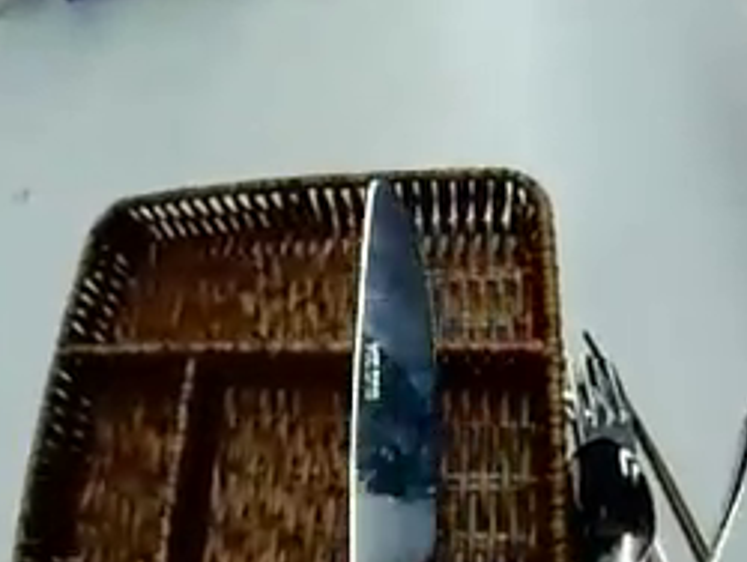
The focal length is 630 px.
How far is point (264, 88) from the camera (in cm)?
43.8
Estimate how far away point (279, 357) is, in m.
0.296
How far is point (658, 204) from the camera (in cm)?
34.3
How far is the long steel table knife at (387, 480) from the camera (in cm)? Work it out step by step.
Real span ≈ 1.8 cm
Edges: (350, 480), (436, 482)
Apparent span = √((436 − 350)² + (482 − 480)²) = 86 px
Depth = focal length × real span ÷ apparent span = 630 × 1.8 ÷ 86 = 13.2 cm
